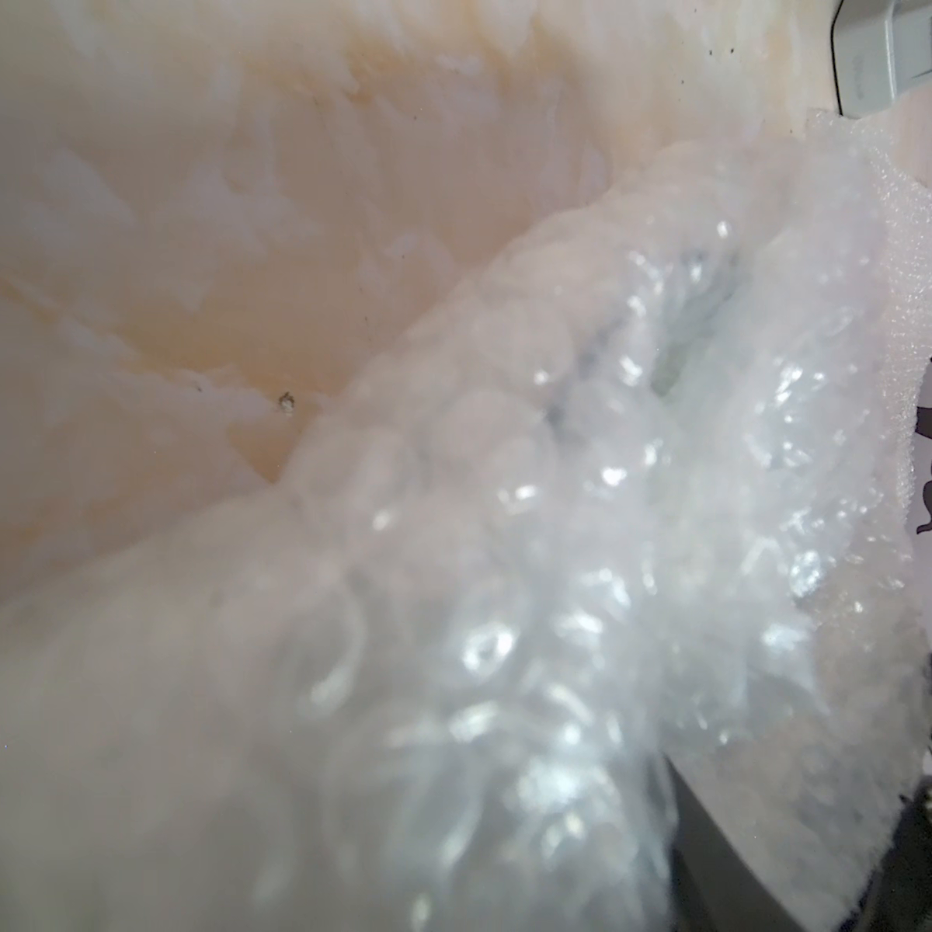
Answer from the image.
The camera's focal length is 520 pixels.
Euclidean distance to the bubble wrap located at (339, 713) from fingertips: 44 mm
